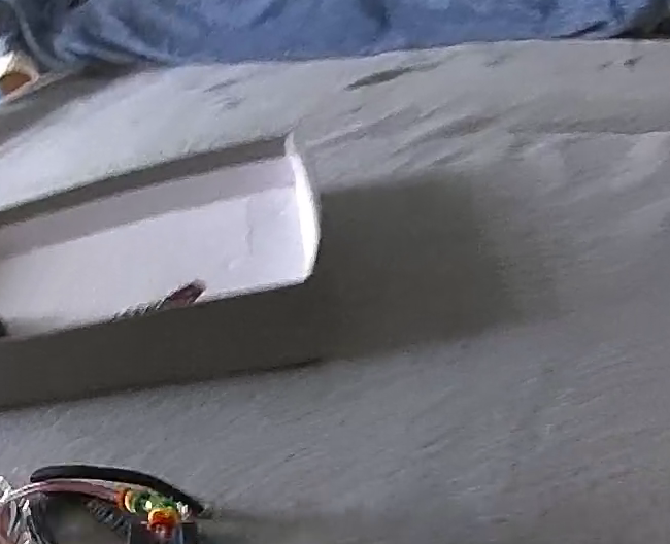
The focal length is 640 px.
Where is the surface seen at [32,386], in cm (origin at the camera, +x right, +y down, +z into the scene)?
(-12.8, 4.7, 24.5)

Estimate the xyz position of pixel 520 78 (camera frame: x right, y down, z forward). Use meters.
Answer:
(0.197, -0.199, 0.614)

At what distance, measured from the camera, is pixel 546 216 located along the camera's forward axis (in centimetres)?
33.8

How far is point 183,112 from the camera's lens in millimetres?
682

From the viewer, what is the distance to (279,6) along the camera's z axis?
37.77 inches

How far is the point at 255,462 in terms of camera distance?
0.682 ft

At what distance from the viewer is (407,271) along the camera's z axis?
306 millimetres

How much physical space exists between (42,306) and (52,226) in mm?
93

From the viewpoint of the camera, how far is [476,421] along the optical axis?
0.211m

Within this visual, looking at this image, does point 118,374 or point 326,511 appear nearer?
point 326,511

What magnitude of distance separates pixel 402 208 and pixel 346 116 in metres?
0.208

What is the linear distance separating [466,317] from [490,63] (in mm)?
510

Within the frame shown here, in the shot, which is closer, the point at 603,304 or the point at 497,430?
the point at 497,430

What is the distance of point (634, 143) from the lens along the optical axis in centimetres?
42.4

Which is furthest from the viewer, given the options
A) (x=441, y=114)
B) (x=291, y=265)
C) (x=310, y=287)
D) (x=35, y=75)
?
(x=35, y=75)

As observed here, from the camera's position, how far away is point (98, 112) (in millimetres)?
809

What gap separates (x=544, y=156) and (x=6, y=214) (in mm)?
375
